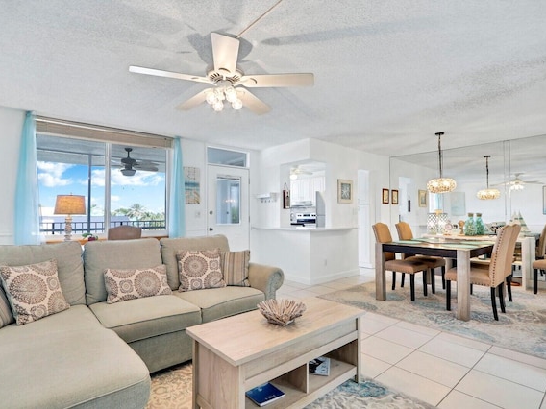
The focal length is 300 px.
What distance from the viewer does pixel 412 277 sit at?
3.91 m

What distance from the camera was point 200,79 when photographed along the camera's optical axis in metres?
2.15

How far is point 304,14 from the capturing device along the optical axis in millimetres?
1869

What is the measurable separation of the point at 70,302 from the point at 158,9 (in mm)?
2171

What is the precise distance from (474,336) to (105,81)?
13.7 feet

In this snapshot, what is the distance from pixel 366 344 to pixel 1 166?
4454 millimetres

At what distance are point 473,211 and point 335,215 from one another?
8.06ft

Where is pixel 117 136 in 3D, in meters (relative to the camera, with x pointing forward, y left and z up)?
(4.30, 2.25, 0.98)

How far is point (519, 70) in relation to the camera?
8.68ft

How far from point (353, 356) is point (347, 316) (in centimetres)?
34

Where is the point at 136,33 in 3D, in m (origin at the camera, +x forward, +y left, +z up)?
(2.03, 0.93, 1.17)

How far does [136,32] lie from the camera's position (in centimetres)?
202

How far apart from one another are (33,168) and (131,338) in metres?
2.86

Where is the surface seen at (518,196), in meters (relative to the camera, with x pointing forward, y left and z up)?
(4.97, -3.96, 0.13)

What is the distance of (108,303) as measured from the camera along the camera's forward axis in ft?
7.73

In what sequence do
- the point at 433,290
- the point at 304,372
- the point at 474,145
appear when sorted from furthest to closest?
the point at 474,145, the point at 433,290, the point at 304,372

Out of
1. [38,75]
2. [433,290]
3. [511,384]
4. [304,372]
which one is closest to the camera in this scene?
[304,372]

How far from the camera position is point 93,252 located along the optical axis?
99.4 inches

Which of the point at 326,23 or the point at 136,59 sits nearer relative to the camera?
the point at 326,23

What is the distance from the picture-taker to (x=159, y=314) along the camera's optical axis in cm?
214

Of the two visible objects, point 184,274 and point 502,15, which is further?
point 184,274

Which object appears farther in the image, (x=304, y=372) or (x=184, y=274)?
(x=184, y=274)

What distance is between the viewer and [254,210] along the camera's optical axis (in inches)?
233
